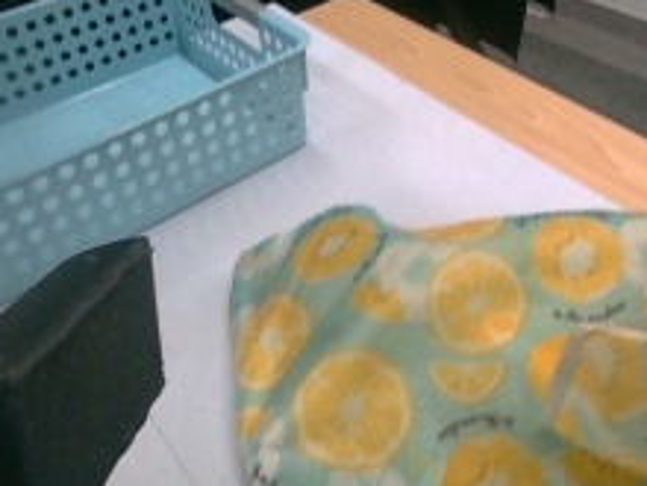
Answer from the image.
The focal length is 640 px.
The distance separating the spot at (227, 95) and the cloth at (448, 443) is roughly 0.25 m.
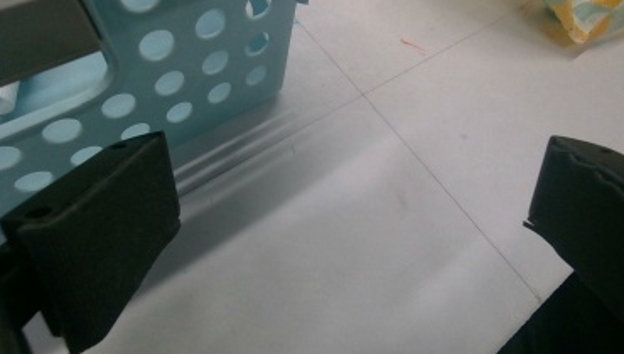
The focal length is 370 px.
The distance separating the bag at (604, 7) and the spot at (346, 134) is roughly 0.16 m.
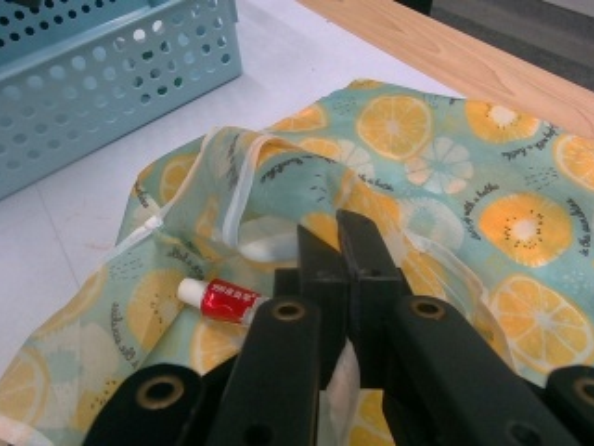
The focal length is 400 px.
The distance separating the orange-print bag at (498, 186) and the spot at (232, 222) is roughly 0.17 m.
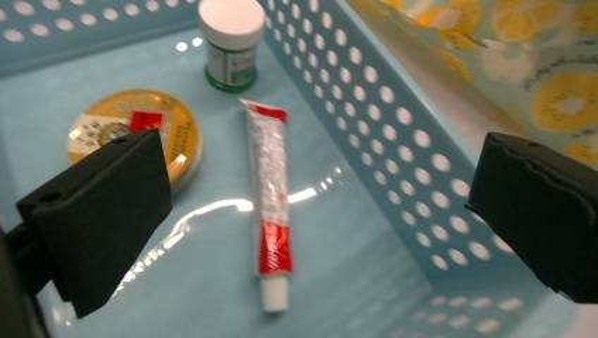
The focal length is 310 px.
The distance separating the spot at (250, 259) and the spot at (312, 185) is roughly 0.06 m.
